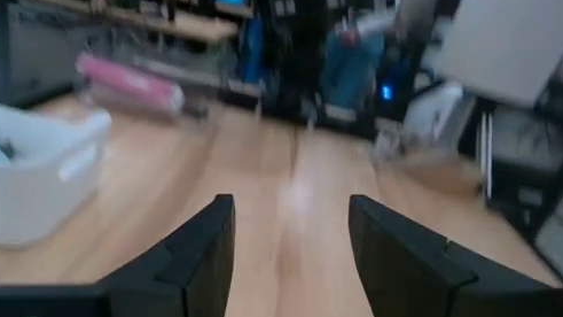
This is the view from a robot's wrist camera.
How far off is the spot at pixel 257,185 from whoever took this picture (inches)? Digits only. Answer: 19
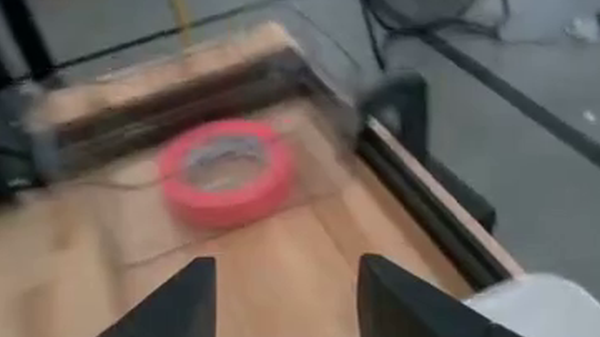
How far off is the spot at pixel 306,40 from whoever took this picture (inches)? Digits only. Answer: 25
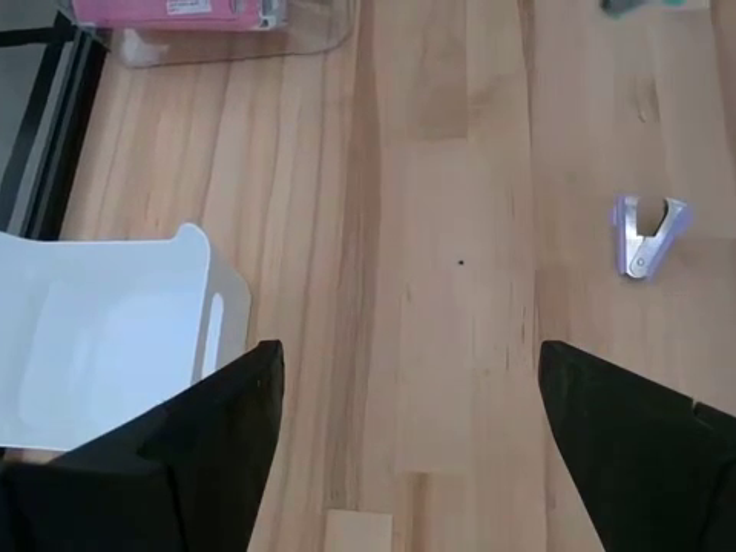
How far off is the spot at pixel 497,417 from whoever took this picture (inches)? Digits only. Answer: 12
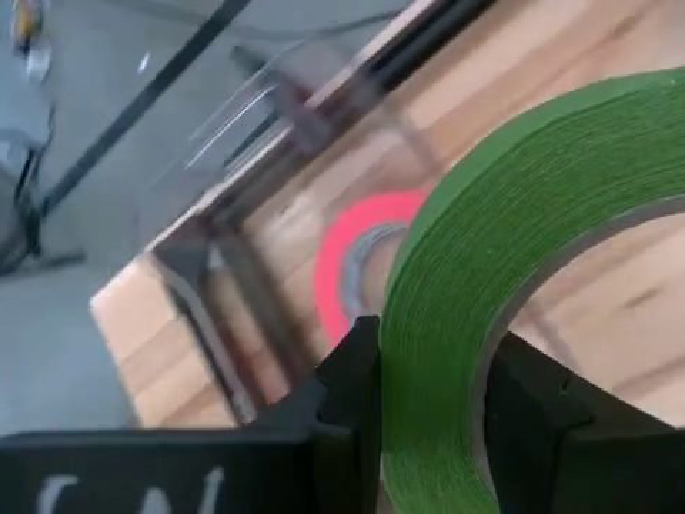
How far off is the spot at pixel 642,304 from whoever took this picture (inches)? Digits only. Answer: 10
